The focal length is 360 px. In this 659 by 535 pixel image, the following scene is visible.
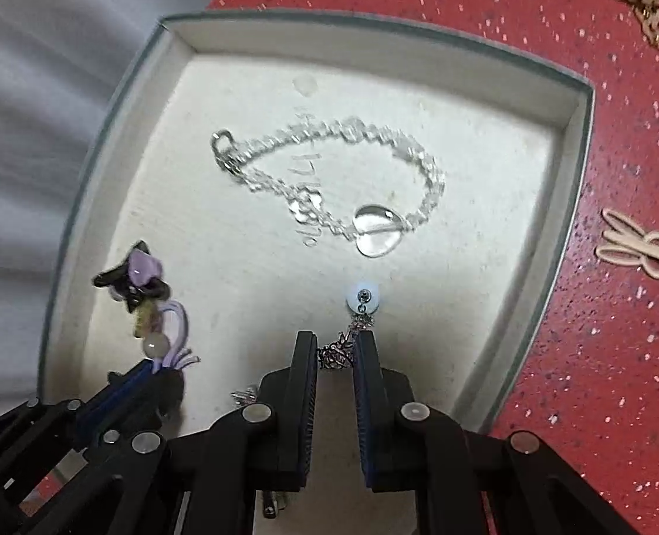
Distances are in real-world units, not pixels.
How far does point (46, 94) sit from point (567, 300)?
1.515ft

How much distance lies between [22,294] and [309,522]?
0.50 meters

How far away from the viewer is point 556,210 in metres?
0.10

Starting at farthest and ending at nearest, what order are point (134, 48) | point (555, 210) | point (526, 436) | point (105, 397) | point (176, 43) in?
point (134, 48), point (176, 43), point (105, 397), point (555, 210), point (526, 436)

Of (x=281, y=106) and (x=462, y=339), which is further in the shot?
(x=281, y=106)

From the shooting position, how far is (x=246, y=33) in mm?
143

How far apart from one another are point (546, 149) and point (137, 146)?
0.669 ft

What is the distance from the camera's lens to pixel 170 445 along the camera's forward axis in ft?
0.23

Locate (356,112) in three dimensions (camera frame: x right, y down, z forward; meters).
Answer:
(0.011, -0.064, 0.141)

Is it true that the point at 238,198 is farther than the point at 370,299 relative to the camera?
Yes

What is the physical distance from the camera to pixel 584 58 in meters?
0.11

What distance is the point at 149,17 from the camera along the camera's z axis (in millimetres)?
299

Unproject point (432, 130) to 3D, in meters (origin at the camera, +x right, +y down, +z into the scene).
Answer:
(0.041, -0.054, 0.131)

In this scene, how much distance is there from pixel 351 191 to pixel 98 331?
169 mm

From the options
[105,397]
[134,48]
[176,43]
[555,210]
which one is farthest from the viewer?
[134,48]

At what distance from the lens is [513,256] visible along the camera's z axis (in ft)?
0.39

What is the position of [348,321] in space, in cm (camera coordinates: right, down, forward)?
(0.7, 2.1, 13.6)

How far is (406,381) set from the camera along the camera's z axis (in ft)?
0.31

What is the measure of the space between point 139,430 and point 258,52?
0.18m

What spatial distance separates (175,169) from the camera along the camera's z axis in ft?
0.56

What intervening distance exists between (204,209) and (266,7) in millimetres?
126

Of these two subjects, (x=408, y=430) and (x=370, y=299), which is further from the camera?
(x=370, y=299)

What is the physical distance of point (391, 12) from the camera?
14.5cm
